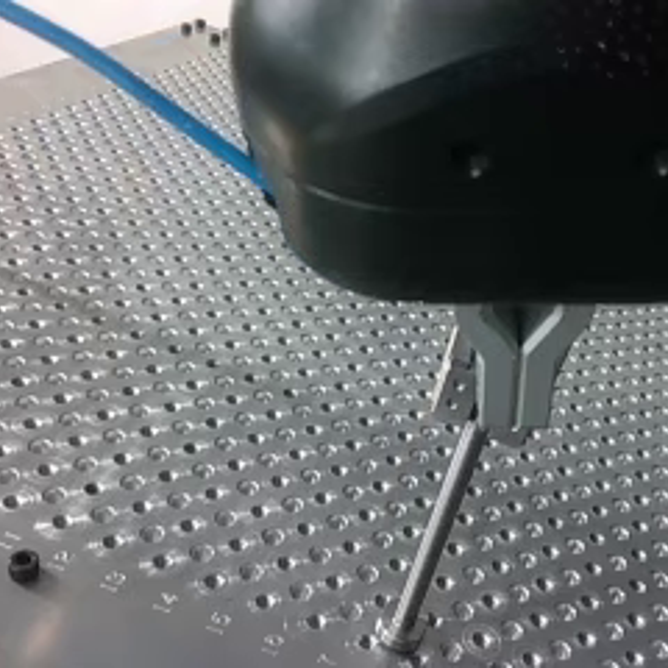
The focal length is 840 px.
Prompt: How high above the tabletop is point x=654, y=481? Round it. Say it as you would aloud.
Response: zero centimetres

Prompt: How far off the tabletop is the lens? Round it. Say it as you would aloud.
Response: twenty-five centimetres

